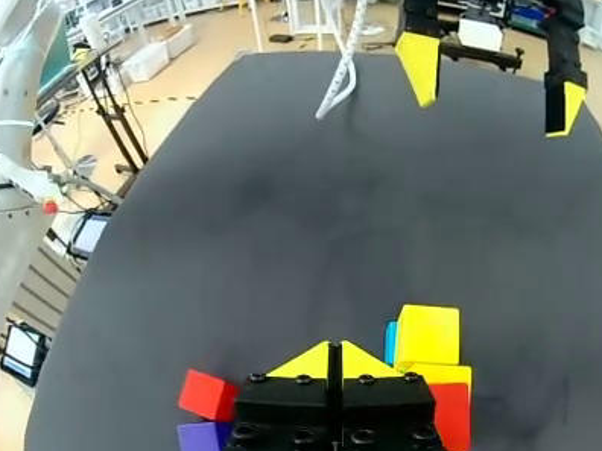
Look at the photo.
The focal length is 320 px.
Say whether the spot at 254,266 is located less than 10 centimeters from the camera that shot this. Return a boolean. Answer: False
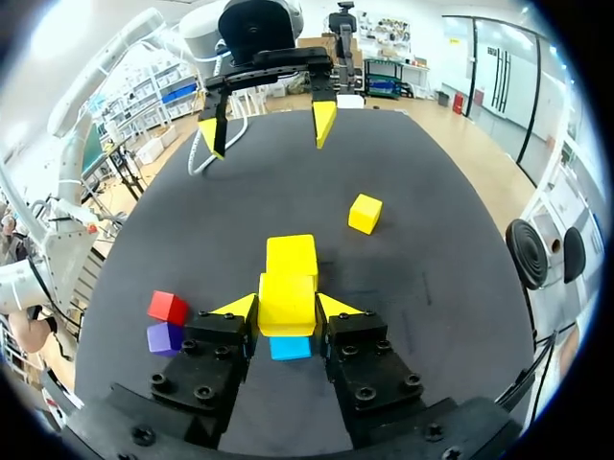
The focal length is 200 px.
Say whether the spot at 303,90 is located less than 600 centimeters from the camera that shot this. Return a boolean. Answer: True
